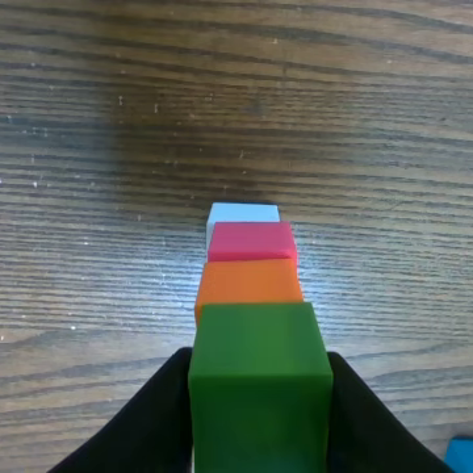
> Would the camera flash's light be weaker by the time it reached the red cube seen at column 254, row 239 than at the green cube seen at column 260, row 368?
a: no b: yes
b: yes
> For a time-of-flight sensor at the lens, would the red cube seen at column 254, row 239 or the green cube seen at column 260, row 368 return its echo earlier? Pick the red cube seen at column 254, row 239 or the green cube seen at column 260, row 368.
a: the red cube b: the green cube
b: the green cube
